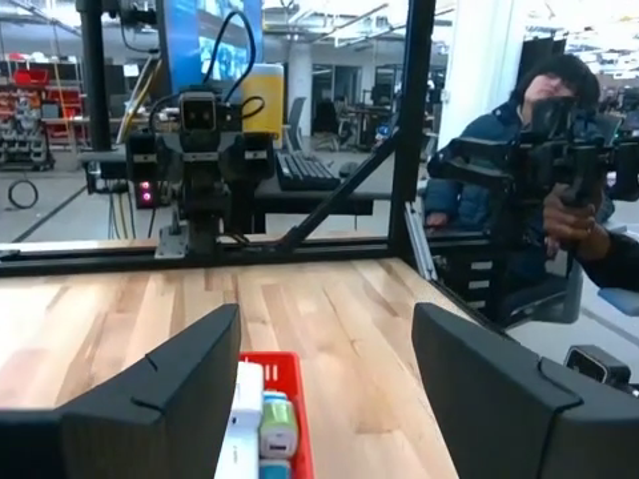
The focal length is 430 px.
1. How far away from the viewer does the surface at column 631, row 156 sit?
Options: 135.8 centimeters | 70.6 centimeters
70.6 centimeters
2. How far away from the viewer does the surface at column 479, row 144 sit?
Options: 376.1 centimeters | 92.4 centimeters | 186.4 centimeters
92.4 centimeters
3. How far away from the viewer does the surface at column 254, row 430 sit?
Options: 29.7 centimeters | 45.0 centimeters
29.7 centimeters
